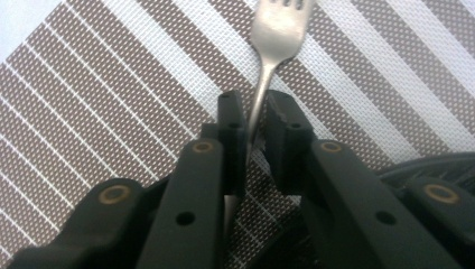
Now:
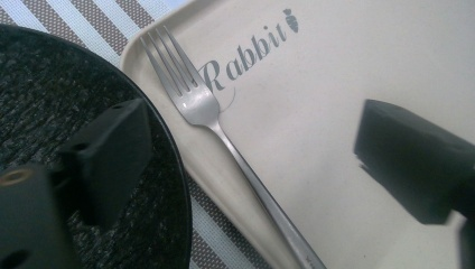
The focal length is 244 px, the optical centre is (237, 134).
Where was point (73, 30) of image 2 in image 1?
out of view
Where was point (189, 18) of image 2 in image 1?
out of view
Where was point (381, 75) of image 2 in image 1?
out of view
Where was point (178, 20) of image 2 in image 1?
out of view
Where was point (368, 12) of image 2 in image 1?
out of view
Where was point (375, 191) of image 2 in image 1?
out of view
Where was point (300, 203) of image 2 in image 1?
out of view
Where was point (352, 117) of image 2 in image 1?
out of view
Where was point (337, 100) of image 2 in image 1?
out of view
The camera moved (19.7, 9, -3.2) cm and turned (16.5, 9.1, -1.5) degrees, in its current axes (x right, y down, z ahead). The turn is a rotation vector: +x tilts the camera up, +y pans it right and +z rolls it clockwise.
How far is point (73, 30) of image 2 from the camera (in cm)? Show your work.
Match in image 1: out of view, so can't triangulate
Estimated depth: about 15.5 cm
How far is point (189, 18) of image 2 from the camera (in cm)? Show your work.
Match in image 1: out of view, so can't triangulate
Estimated depth: about 16.3 cm
